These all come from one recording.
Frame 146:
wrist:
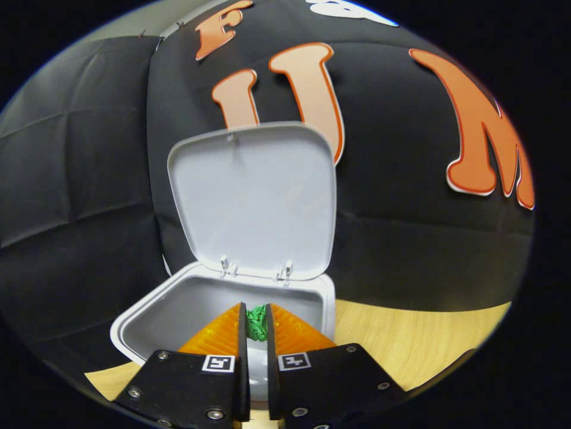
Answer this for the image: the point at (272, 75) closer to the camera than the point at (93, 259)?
Yep.
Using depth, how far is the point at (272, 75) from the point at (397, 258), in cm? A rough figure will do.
39 cm.
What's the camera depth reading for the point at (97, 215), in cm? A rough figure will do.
34 cm.
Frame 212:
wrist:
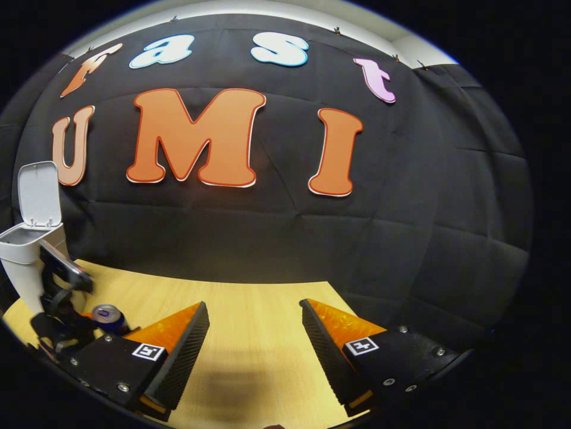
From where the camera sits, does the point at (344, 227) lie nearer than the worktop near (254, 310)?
Nope.
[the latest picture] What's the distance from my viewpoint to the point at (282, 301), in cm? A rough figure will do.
64 cm.
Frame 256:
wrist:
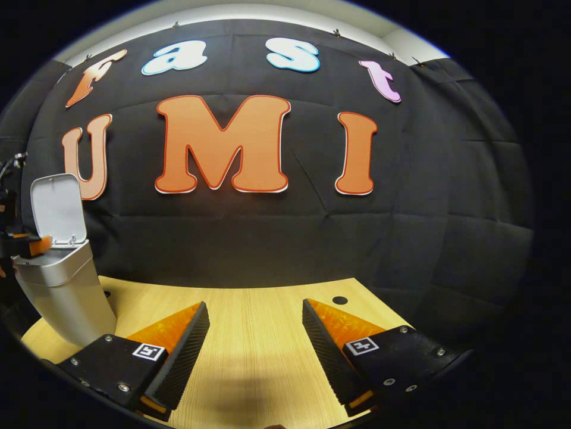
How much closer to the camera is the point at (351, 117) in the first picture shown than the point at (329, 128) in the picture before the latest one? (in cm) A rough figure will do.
38 cm.
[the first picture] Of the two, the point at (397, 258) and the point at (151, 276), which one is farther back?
The point at (151, 276).
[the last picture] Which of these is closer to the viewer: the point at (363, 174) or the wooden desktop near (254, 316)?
The wooden desktop near (254, 316).
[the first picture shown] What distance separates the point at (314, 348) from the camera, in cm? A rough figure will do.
8 cm.
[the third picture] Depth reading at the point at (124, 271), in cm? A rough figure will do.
52 cm.
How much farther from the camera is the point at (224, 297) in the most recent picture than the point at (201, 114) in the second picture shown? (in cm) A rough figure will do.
15 cm.
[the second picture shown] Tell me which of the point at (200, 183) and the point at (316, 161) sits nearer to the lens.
The point at (200, 183).
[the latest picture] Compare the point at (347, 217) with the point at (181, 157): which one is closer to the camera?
The point at (181, 157).
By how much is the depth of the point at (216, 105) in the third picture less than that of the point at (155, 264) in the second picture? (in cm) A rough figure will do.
9 cm.
